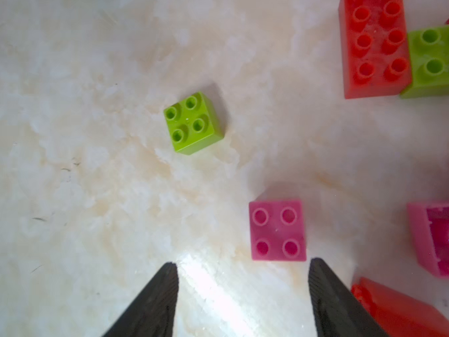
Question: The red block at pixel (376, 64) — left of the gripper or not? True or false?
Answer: False

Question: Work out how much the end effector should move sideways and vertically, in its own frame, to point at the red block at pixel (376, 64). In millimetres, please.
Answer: The sideways and vertical offset from the gripper's axis to the red block at pixel (376, 64) is 77 mm to the right and 70 mm up.

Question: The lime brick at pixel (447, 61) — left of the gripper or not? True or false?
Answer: False

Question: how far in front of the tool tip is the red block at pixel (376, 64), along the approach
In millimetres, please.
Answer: Along the tool axis, the red block at pixel (376, 64) sits beyond the tool tip by 75 mm.

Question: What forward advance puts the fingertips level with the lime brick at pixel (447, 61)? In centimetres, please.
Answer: The approach depth from the fingertips to the lime brick at pixel (447, 61) is about 6.6 cm.

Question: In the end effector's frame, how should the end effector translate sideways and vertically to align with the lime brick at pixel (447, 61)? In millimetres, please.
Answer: Aligning the claw with the lime brick at pixel (447, 61) in the gripper's frame takes 110 mm to the right and 73 mm up.

